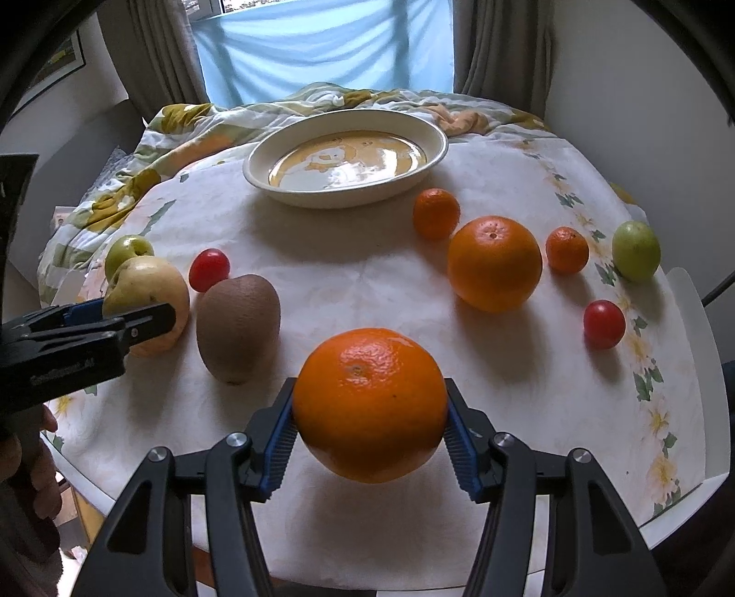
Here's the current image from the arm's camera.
The distance separating the surface at (231, 266) and the surface at (406, 190) is roughly 164 millimeters.
Given the surface at (406, 190) and the surface at (376, 459), the farther one from the lens is the surface at (406, 190).
The nearer to the camera, of the surface at (286, 440) and the surface at (491, 363), is the surface at (286, 440).
In this image, the depth of the surface at (231, 266) is roughly 204 millimeters.
Comparing the surface at (576, 224) with the surface at (162, 436), the nearer to the camera is the surface at (162, 436).
Measured in 3D, the distance from the surface at (376, 459) to the surface at (491, 363) is 100 millimeters.
A string stretched from the surface at (286, 440) to the surface at (162, 436) would measure 124 millimeters.
